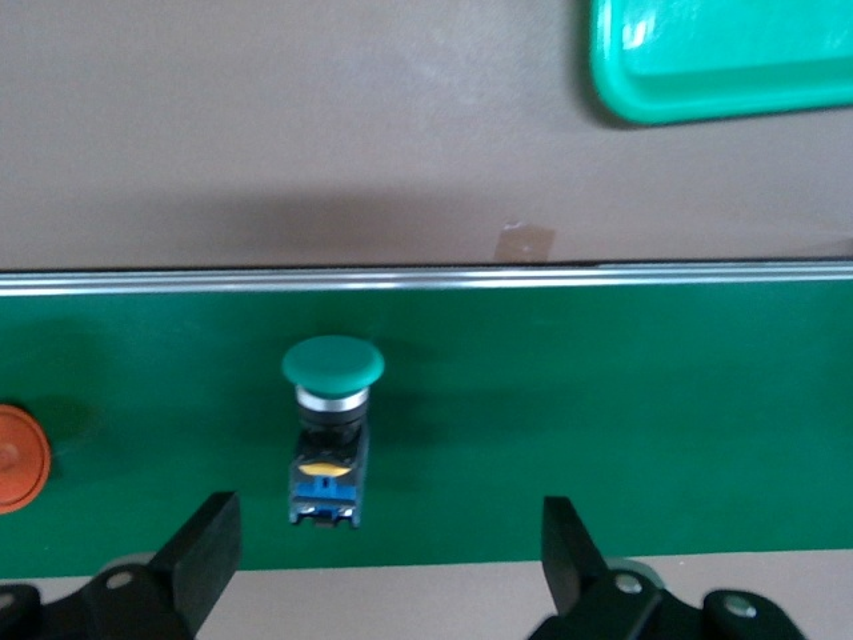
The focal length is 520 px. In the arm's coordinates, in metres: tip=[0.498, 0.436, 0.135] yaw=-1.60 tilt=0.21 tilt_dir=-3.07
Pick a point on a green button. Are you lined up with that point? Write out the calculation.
Green button: pixel (331, 430)
Going straight down, the gripper lands at: (400, 404)
Offset right in the image: about -0.028 m
Offset up in the image: about 0.001 m
Image right, in the arm's axes = (cos(yaw), sin(yaw)) = (cos(-1.60), sin(-1.60)) = (-0.029, -1.000)
Image up, in the arm's axes = (-sin(yaw), cos(yaw)) = (1.000, -0.029)
Move = offset right * image right + offset up * image up = -0.028 * (-0.029, -1.000) + 0.001 * (1.000, -0.029) = (0.002, 0.028) m
New position = tip + move = (0.498, 0.436) + (0.002, 0.028) = (0.500, 0.464) m
Length of the move = sqrt(0.002^2 + 0.028^2) = 0.028 m
Lined up (within 0.02 m)? 0.028 >= 0.02, so no
